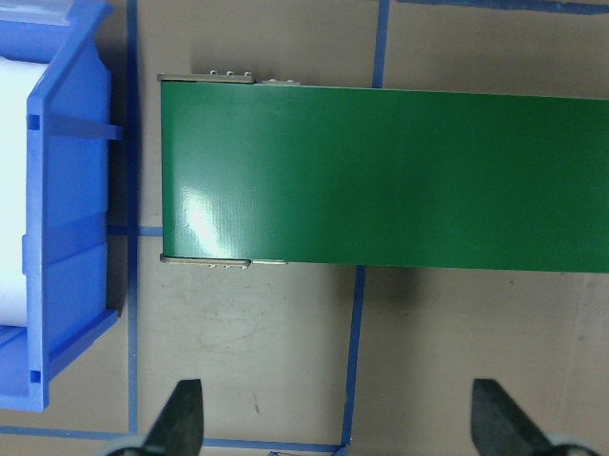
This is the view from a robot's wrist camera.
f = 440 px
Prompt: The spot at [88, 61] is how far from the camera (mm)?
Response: 374 millimetres, roughly.

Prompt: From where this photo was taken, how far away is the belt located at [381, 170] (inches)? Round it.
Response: It's roughly 15 inches from the lens.

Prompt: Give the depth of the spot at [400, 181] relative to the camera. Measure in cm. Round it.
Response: The depth is 38 centimetres.

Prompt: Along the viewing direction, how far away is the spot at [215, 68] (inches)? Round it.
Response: Looks like 17 inches.

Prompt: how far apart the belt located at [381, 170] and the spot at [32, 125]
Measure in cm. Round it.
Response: Roughly 26 centimetres.

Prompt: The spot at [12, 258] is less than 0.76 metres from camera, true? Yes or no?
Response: yes

